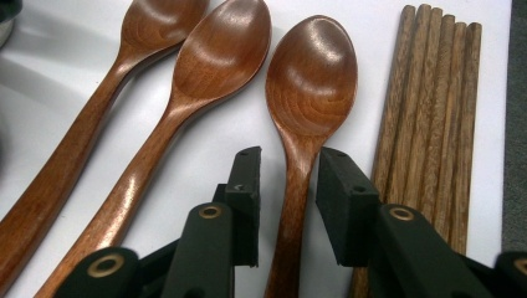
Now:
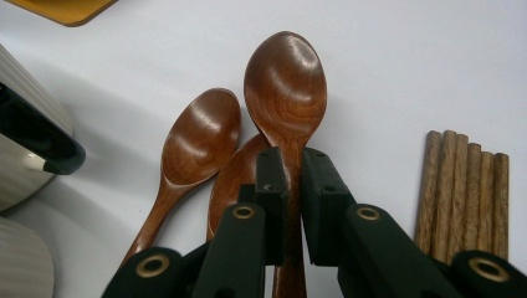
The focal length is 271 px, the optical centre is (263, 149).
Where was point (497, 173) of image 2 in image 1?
[469, 39]
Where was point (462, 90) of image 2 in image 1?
out of view
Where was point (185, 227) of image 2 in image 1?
[147, 93]
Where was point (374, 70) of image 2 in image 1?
out of view
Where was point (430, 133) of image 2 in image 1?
[405, 8]
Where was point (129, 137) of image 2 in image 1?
[83, 16]
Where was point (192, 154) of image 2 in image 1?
[151, 20]
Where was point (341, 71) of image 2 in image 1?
out of view
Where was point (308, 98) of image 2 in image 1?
moved
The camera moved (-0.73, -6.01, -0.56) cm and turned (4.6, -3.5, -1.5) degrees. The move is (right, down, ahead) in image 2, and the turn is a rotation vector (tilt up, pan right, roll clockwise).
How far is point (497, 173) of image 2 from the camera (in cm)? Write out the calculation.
Same point in image 1: (469, 39)
Lens distortion: small
Without the rotation = (469, 39) rotated by (-4.6, 3.5, 1.5) degrees = (493, 65)
Parallax in y = 65 − 173 = -108 px
Pixels from centre = 65 − 149 = -84 px
Depth = (focal length × move down − pixels from centre × move ahead) ÷ parallax = (271 × (-6.01) − (-84) × (-0.56)) ÷ (-108) = (-1628.71 − 47.04) ÷ (-108) = -1675.75 ÷ (-108) = 15.5 cm
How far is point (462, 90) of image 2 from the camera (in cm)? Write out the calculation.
Same point in image 1: out of view, so can't triangulate
Estimated depth ≈ 19.3 cm
